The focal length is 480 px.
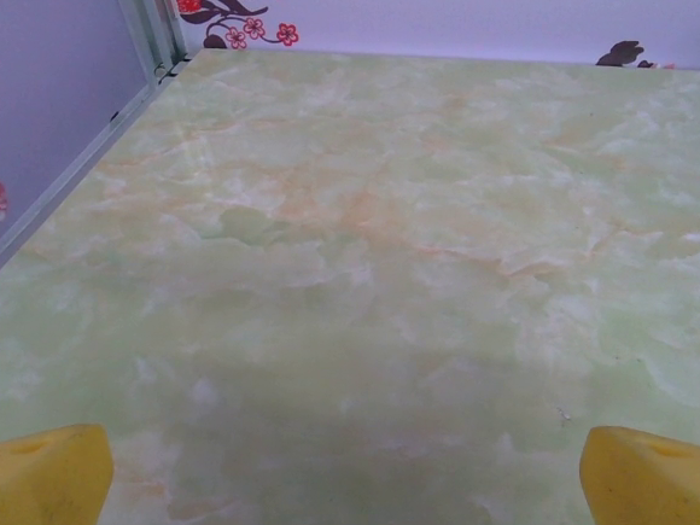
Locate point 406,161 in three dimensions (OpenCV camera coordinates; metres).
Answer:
(0.034, -0.061, 0.286)

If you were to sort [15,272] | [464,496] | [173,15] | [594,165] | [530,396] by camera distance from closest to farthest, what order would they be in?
[464,496]
[530,396]
[15,272]
[594,165]
[173,15]

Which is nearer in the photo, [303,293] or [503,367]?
[503,367]

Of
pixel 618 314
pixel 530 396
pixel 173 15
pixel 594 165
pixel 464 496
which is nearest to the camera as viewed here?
pixel 464 496

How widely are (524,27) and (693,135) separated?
16.4cm

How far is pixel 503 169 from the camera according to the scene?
10.97 inches

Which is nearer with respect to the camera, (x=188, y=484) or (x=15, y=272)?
(x=188, y=484)

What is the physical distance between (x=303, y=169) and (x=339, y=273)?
0.284 feet

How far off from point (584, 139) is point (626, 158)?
2.8 cm

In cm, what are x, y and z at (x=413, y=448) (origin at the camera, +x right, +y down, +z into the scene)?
(2.3, 6.6, 16.8)

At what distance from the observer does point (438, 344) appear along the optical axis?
19.8cm

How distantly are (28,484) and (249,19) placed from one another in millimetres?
440

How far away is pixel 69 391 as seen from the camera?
187mm

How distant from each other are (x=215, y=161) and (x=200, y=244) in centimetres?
7.4

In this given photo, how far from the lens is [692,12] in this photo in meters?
0.365

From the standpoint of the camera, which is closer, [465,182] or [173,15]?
[465,182]

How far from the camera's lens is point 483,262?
0.750ft

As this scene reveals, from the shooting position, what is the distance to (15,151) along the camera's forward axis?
320mm

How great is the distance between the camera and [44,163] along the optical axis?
34.3 centimetres

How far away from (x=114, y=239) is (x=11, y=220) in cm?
13.2

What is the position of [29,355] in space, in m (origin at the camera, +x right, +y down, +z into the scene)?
(-0.138, 0.040, 0.199)

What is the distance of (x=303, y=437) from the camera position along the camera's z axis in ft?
0.563

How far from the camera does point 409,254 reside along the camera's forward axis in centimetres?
23.4
